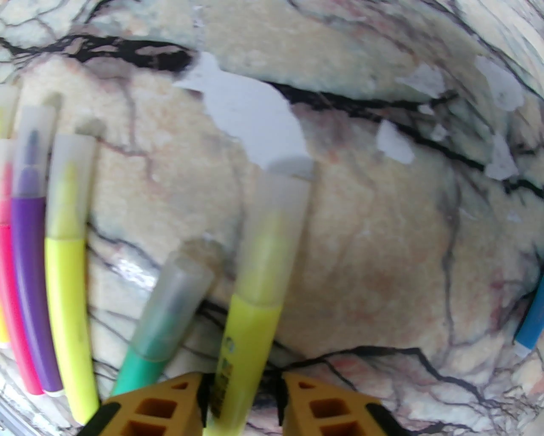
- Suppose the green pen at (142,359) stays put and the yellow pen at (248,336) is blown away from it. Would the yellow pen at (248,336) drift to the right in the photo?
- Yes
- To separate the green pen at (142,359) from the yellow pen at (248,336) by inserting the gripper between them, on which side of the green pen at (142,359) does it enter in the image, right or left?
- Right
